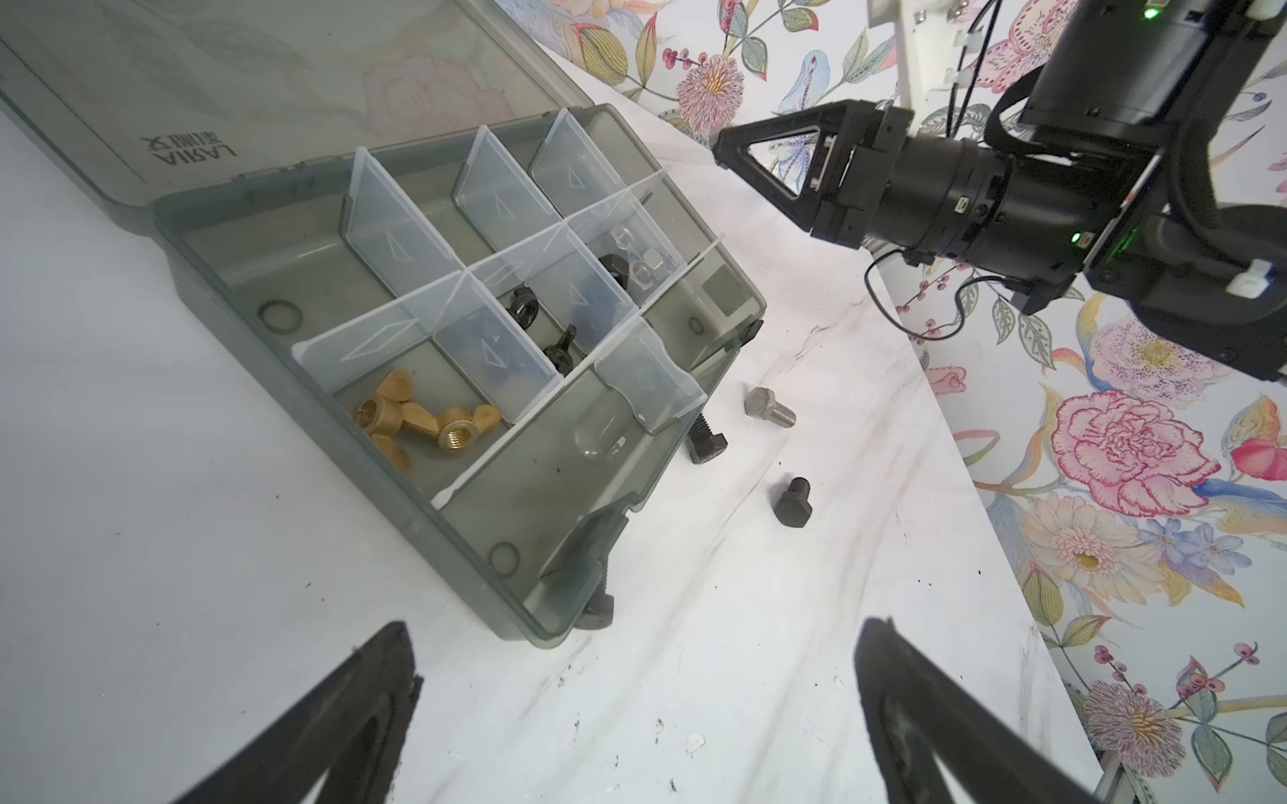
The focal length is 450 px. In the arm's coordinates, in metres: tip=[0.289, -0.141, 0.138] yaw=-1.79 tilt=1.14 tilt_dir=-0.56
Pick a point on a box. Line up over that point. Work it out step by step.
Box: at (550, 508)
Going straight down, the gripper lands at: (447, 673)
Gap right in the picture ≈ 0.039 m
Gap up in the picture ≈ 0.070 m
Picture right, in the arm's axes = (cos(yaw), sin(yaw)) = (cos(-1.79), sin(-1.79)) = (-0.217, -0.976)
Picture up, in the arm's axes = (-sin(yaw), cos(yaw)) = (0.976, -0.217)
Move = gap right * picture right + gap up * picture up = 0.039 * (-0.217, -0.976) + 0.070 * (0.976, -0.217) = (0.060, -0.053) m
Target = tip + move = (0.289, -0.141) + (0.060, -0.053) = (0.349, -0.194) m
Length of the move = sqrt(0.060^2 + (-0.053)^2) = 0.080 m
Lined up to begin with (within 0.02 m)? 0.080 >= 0.02, so no
